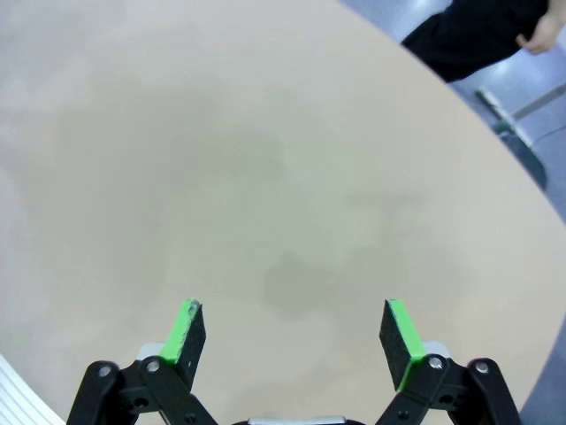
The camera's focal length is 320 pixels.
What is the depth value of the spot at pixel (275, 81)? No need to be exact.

around 12 in

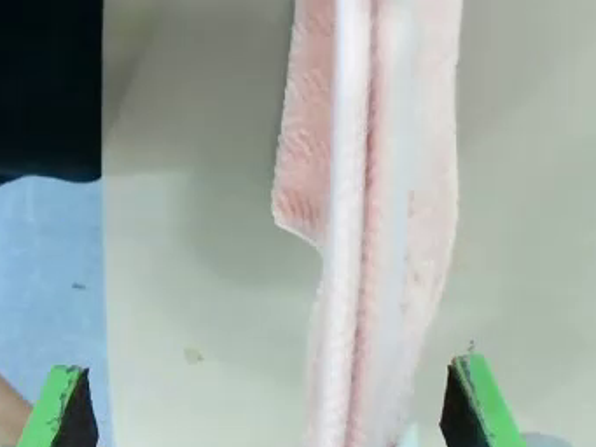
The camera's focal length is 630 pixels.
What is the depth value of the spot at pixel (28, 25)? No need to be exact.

around 19 in

